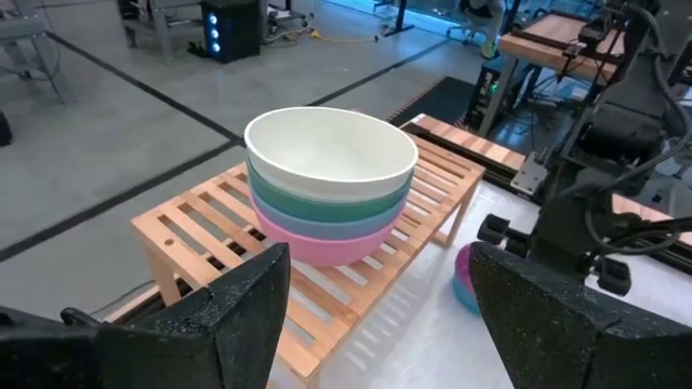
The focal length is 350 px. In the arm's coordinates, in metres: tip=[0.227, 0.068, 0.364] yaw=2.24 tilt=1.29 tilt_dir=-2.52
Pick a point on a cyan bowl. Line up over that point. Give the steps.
Cyan bowl: at (308, 210)
Where the gripper would land: below the image
Error right in the image ≈ -0.029 m
Error up in the image ≈ 0.133 m
Image right, in the arm's axes = (cos(yaw), sin(yaw)) = (cos(2.24), sin(2.24)) = (-0.620, 0.784)
Image up, in the arm's axes = (-sin(yaw), cos(yaw)) = (-0.784, -0.620)
Move = error right × image right + error up × image up = -0.029 × (-0.620, 0.784) + 0.133 × (-0.784, -0.620) = (-0.086, -0.105) m
Goal = tip + move = (0.227, 0.068) + (-0.086, -0.105) = (0.141, -0.037) m
Length of the move = √((-0.086)² + (-0.105)²) = 0.136 m
Lined up already (within 0.02 m)? 0.136 ≥ 0.02, so no
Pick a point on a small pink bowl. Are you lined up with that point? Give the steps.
Small pink bowl: at (316, 252)
Where the gripper would land: below the image
Error right in the image ≈ -0.019 m
Error up in the image ≈ 0.137 m
Image right, in the arm's axes = (cos(yaw), sin(yaw)) = (cos(2.24), sin(2.24)) = (-0.620, 0.784)
Image up, in the arm's axes = (-sin(yaw), cos(yaw)) = (-0.784, -0.620)
Move = error right × image right + error up × image up = -0.019 × (-0.620, 0.784) + 0.137 × (-0.784, -0.620) = (-0.096, -0.100) m
Goal = tip + move = (0.227, 0.068) + (-0.096, -0.100) = (0.131, -0.032) m
Length of the move = √((-0.096)² + (-0.100)²) = 0.139 m
Lined up (within 0.02 m)? 0.139 ≥ 0.02, so no
